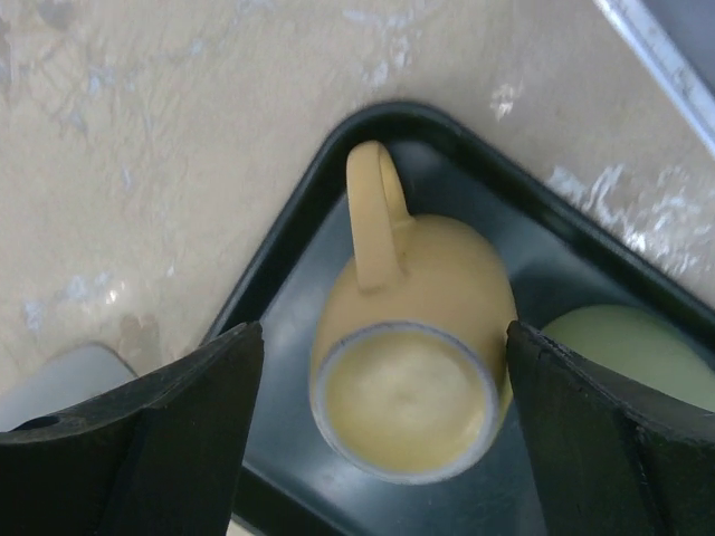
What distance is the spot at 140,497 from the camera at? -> Around 8cm.
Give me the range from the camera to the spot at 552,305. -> The spot at 552,305 sits about 23cm away.
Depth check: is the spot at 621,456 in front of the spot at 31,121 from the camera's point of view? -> Yes
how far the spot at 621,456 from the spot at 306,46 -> About 21cm.
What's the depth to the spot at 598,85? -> Around 20cm.
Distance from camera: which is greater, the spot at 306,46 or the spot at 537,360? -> The spot at 306,46 is more distant.
